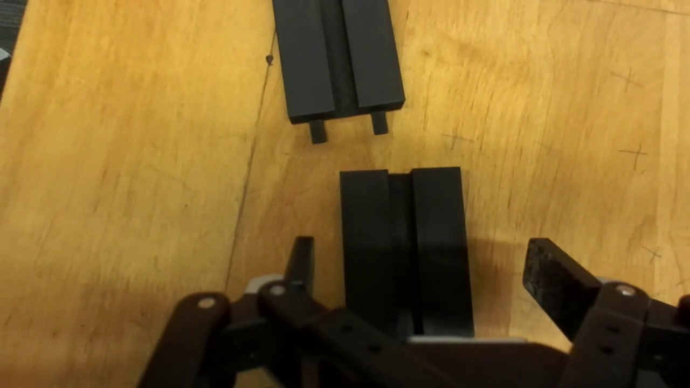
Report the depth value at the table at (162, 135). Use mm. 221
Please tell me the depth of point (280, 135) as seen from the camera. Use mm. 223
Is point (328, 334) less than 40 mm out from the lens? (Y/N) N
